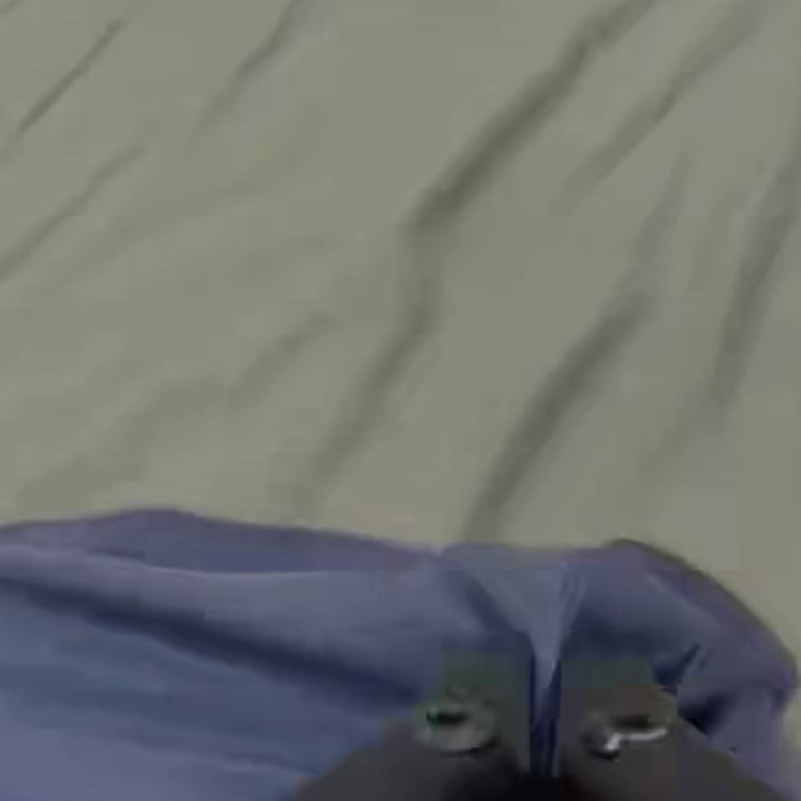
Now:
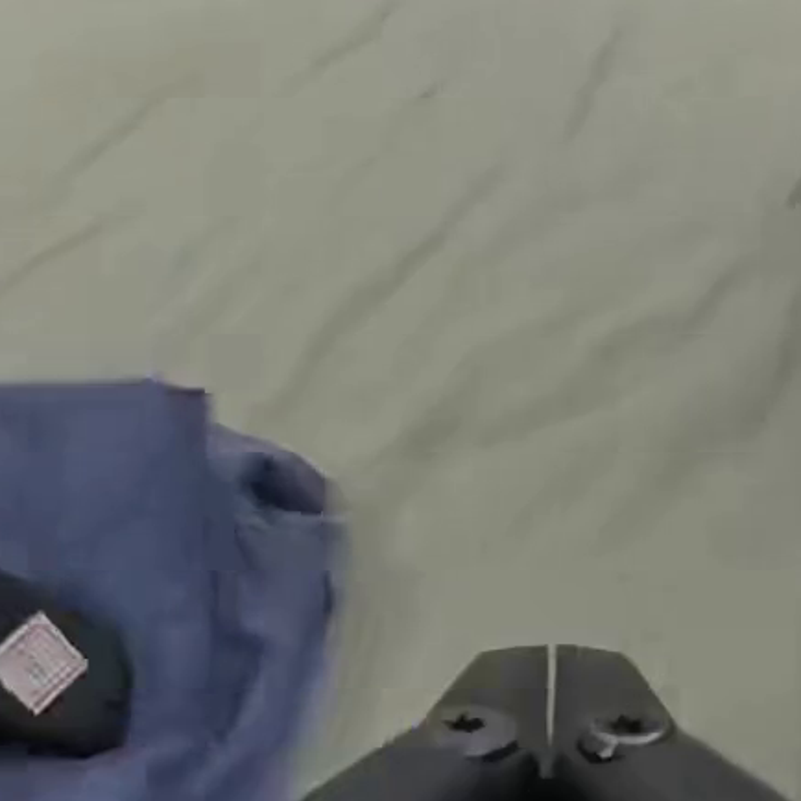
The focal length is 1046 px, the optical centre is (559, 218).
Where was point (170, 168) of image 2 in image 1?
out of view
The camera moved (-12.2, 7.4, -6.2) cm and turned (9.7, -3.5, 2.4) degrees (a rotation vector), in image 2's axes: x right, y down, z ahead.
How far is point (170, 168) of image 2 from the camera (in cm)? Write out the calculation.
Match in image 1: out of view, so can't triangulate
Depth: about 57.9 cm
